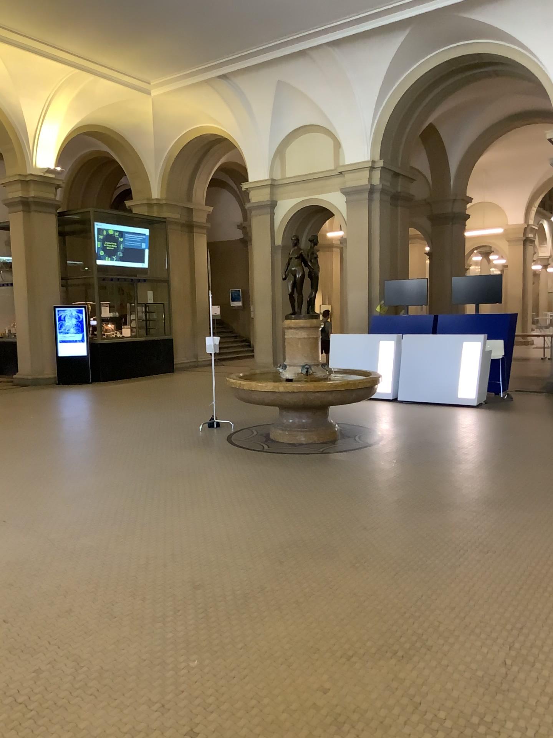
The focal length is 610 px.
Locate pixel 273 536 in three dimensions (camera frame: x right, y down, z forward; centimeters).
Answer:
(-1, 123, 432)

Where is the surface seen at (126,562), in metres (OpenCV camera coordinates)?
(-0.95, 1.28, 3.91)

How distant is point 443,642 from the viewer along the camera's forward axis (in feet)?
9.55

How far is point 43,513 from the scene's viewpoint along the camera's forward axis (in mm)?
4793

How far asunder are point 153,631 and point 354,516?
204cm

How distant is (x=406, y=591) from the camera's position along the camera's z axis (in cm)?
345

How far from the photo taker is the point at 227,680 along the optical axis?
8.71 feet

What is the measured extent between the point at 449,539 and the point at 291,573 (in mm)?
1201

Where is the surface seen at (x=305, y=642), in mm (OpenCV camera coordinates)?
(144, 1348, 2930)

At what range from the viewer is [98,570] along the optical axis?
3785 mm

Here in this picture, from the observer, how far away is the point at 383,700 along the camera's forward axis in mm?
2502

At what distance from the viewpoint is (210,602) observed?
3355 mm

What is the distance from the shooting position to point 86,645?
294cm

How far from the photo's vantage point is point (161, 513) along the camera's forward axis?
4.82m
